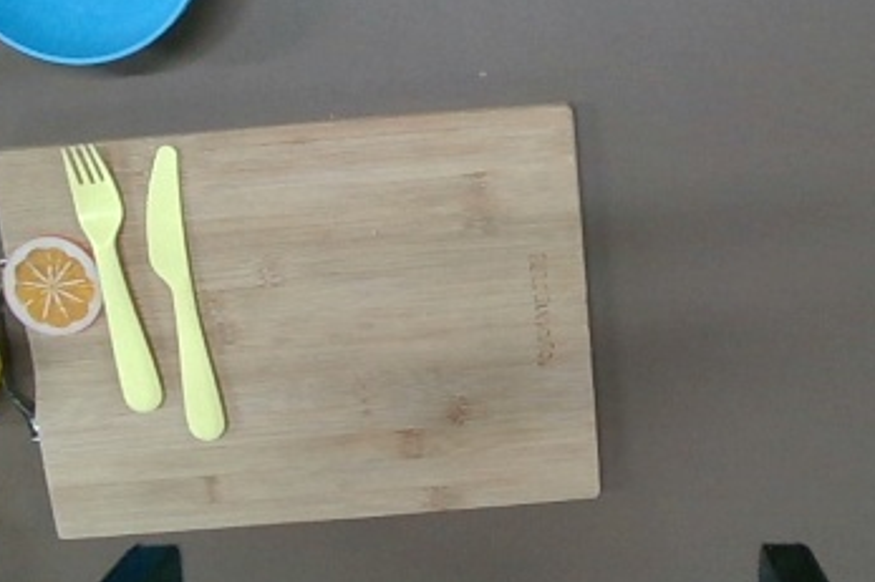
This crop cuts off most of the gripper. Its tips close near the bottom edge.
Depth-wise, along the approach, the wooden cutting board at (389, 263) lies in front of the fingers by 39.7 centimetres.
For the fingers to line up with the wooden cutting board at (389, 263), the hand should shift 7.4 centimetres left.
